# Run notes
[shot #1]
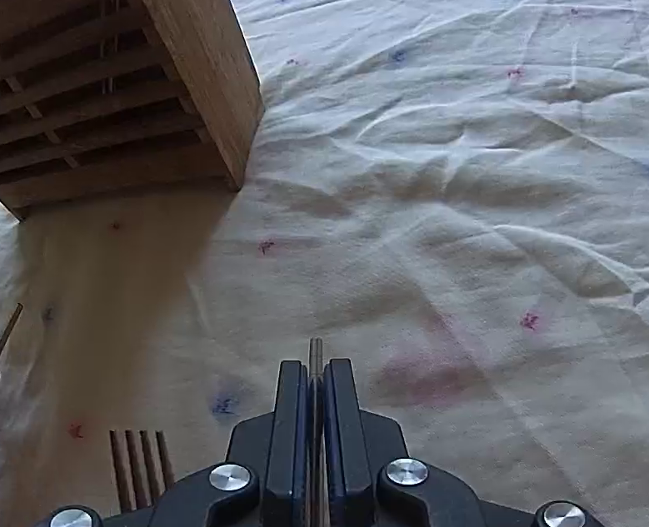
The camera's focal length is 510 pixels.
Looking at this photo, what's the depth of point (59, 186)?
22.0 centimeters.
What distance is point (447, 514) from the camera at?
7.0 centimeters.
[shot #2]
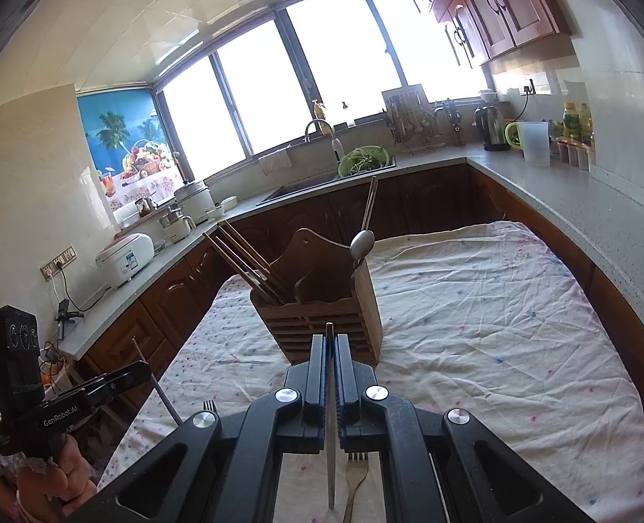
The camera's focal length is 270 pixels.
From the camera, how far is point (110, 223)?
130.9 centimeters.
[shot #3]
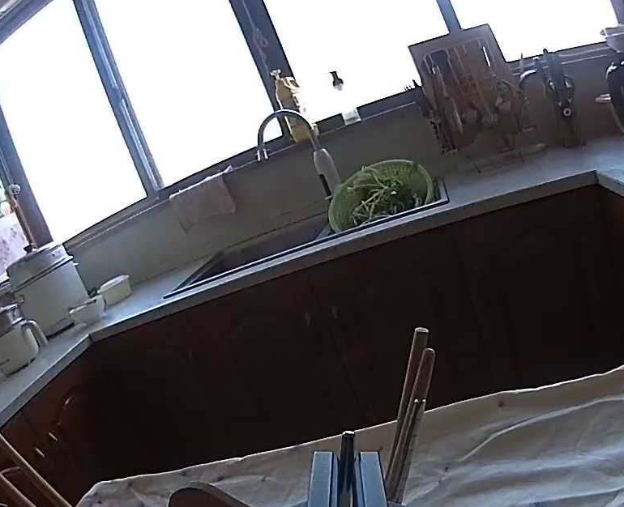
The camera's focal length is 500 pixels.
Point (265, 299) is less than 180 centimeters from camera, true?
Yep.
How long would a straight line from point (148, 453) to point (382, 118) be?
131.1 centimeters.
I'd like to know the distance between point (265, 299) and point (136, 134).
115.2 centimeters.
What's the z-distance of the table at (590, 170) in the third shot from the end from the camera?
16.6 centimeters.
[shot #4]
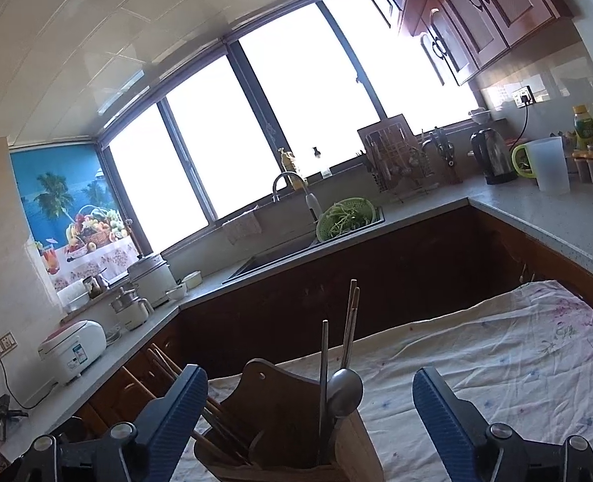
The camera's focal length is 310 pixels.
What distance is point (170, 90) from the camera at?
192.0 centimeters.
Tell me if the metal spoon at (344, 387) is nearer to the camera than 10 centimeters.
Nope.
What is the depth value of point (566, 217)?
48.2 centimeters.
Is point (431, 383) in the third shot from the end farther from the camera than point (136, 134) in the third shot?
Nope.
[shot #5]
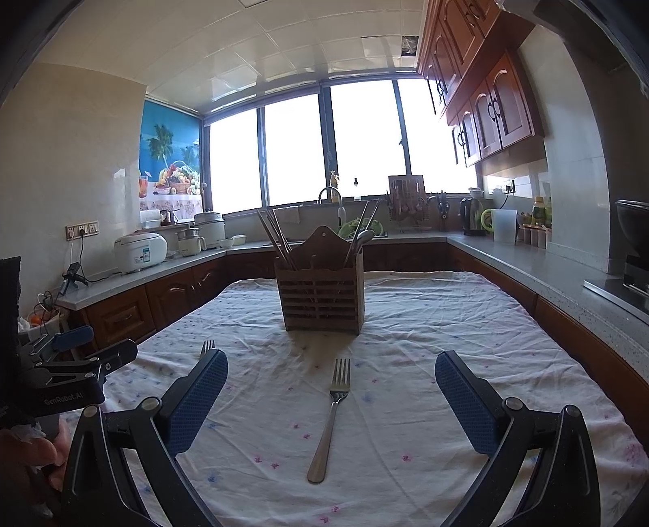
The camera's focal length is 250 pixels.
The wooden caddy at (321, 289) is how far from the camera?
42.3 centimeters.
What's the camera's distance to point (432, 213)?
162.9 centimeters.
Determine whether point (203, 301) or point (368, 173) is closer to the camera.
Point (203, 301).
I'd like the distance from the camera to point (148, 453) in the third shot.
144.0 centimeters.
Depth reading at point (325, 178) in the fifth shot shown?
207.5 centimeters.
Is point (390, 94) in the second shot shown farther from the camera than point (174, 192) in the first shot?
Yep.
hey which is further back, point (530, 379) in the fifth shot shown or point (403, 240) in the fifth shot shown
Point (403, 240) in the fifth shot shown.
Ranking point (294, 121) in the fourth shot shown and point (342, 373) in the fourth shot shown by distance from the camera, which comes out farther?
Point (294, 121) in the fourth shot shown.
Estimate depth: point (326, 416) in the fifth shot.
23.8 centimeters.
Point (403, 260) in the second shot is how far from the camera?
53.6 centimeters.
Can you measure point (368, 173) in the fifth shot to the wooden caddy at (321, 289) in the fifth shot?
183.3 centimeters.
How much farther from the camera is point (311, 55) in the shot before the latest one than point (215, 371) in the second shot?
128.4 centimeters.
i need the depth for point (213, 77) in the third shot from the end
185.6 centimeters.
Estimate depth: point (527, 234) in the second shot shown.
43.7 centimeters.
